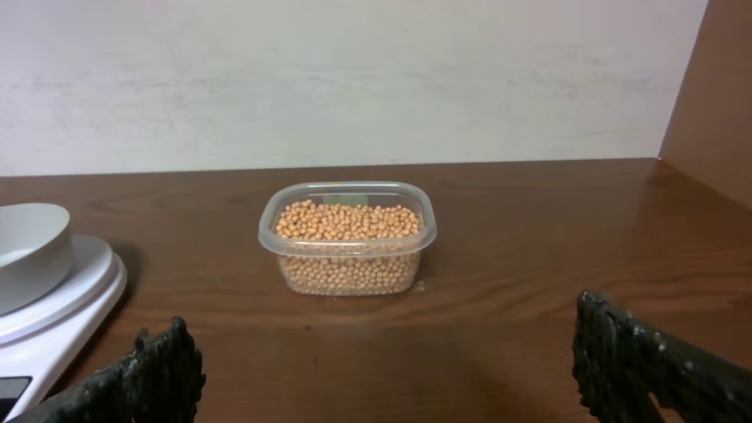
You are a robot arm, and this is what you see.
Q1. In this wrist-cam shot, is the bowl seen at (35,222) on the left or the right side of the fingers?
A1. Left.

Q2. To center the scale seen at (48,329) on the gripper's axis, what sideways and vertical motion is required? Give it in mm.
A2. Move 257 millimetres left and 139 millimetres down.

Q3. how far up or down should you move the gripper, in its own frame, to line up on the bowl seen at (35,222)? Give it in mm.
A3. It's 88 millimetres down in the gripper's frame.

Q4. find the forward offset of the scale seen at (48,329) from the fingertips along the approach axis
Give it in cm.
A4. Around 16 centimetres forward.

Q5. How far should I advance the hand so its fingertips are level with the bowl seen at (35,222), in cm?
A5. Approximately 25 centimetres.

